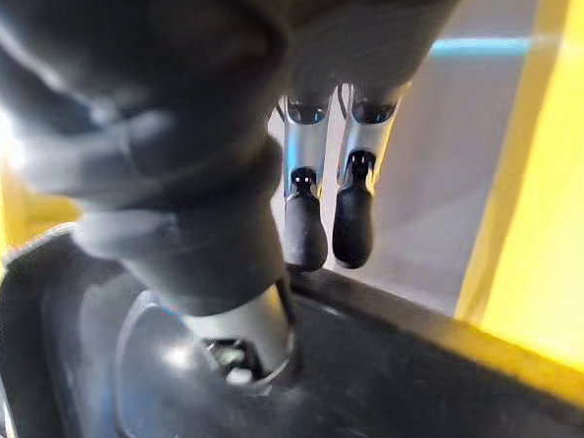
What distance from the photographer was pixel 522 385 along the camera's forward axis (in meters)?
0.088

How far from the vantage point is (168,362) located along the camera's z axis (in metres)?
0.151

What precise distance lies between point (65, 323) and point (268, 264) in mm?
215

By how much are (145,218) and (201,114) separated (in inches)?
1.00

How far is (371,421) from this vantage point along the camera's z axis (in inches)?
4.34

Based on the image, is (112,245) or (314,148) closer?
(112,245)

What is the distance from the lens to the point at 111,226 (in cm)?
6.1

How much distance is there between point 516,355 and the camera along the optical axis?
0.313 ft

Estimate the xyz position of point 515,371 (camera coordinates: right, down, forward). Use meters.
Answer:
(0.068, 0.046, 0.090)

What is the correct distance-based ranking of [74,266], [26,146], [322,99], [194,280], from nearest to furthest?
1. [26,146]
2. [194,280]
3. [322,99]
4. [74,266]

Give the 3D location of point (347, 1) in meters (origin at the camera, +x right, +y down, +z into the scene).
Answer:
(0.011, -0.042, 0.060)

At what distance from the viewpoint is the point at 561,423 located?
0.085 m

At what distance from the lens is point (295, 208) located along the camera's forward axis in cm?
14.0

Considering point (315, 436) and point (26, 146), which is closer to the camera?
point (26, 146)

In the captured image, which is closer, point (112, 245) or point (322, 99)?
point (112, 245)

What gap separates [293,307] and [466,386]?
0.202 ft

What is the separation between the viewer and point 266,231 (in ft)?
0.243

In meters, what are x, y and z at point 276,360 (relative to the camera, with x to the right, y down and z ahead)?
(-0.005, 0.049, 0.098)

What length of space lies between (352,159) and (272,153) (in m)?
0.077

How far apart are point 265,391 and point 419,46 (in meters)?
0.123

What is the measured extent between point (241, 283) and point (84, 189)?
0.043 metres

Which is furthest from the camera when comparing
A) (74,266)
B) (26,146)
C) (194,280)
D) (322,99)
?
(74,266)

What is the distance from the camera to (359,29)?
67 mm
